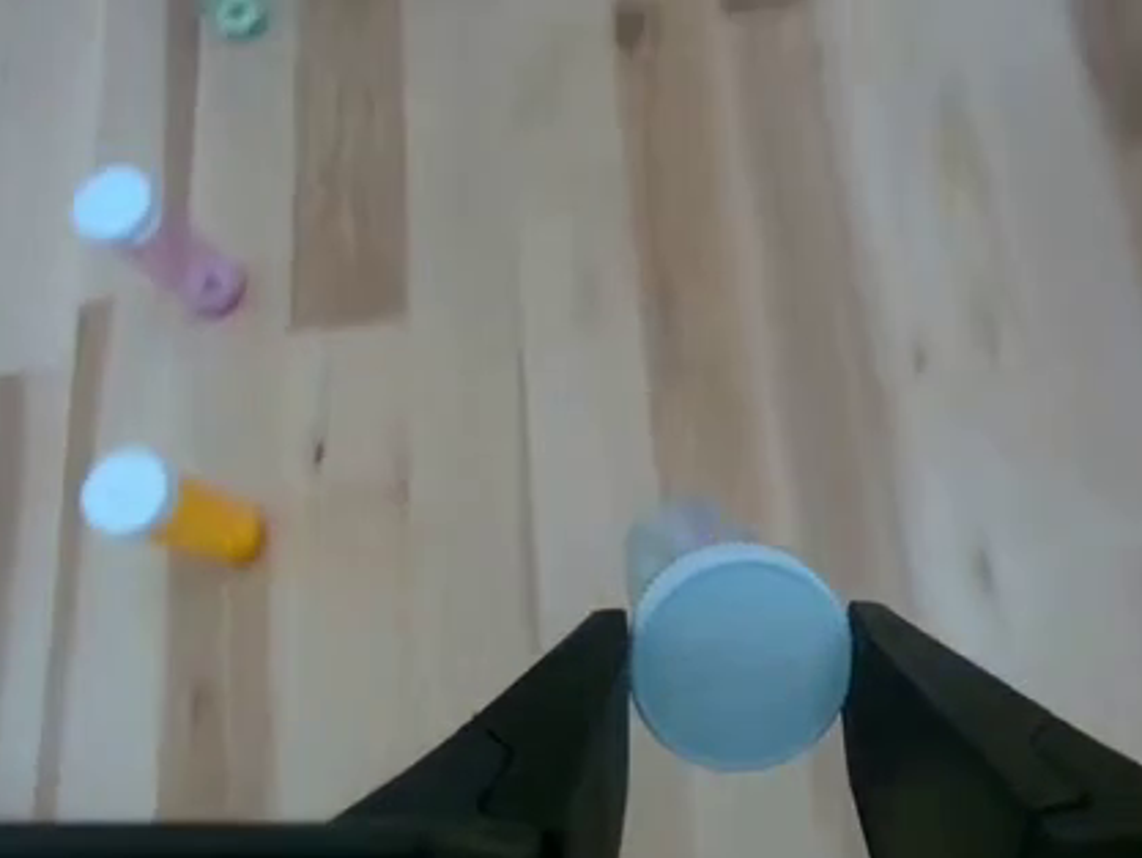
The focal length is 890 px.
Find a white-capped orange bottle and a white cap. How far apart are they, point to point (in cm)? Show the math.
White-capped orange bottle: pixel (143, 503), depth ≈ 25.4 cm
White cap: pixel (738, 618), depth ≈ 10.2 cm
Difference across the image ≈ 15.6 cm
Depth difference = 25.4 - 10.2 = 15.2 cm
Straight-line distance = sqrt(difference across the image^2 + depth difference^2) = sqrt(15.6^2 + 15.2^2) = 21.8 cm
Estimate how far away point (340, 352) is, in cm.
33.1
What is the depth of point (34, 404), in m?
0.338
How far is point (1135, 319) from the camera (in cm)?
30.3
